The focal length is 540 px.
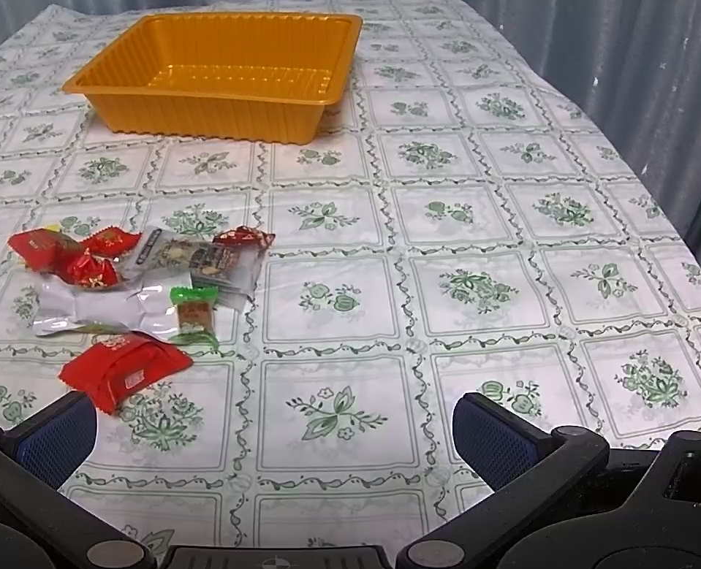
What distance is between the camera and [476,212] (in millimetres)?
433

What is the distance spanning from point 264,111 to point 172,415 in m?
0.29

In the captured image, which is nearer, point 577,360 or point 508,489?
point 508,489

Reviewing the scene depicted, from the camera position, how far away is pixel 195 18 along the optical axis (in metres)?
0.58

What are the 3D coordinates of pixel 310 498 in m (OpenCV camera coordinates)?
(-0.018, 0.108, 0.262)

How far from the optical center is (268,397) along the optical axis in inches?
12.02

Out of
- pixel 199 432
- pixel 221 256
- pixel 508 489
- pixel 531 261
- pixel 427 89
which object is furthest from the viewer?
pixel 427 89

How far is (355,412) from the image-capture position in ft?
0.98

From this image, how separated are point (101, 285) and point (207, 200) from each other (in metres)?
0.13

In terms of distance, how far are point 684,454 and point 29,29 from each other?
1024 millimetres

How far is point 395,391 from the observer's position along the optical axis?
0.31 meters

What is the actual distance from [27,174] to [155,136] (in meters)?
0.14

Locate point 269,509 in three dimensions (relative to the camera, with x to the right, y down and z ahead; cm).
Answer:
(-3.8, 11.3, 25.6)

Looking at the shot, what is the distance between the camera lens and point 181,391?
30.5cm

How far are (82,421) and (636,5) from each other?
1.26 meters

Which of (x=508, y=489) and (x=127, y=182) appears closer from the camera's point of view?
(x=508, y=489)

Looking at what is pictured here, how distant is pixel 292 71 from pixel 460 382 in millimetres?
442

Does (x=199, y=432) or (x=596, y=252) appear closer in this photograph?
(x=199, y=432)

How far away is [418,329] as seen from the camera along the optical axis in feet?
1.13

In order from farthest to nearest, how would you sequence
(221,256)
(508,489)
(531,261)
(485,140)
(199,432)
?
1. (485,140)
2. (531,261)
3. (221,256)
4. (199,432)
5. (508,489)

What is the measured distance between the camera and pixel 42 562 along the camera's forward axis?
0.162ft

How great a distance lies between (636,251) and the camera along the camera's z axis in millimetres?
401

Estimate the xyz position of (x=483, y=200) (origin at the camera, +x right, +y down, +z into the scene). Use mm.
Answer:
(112, -69, 445)
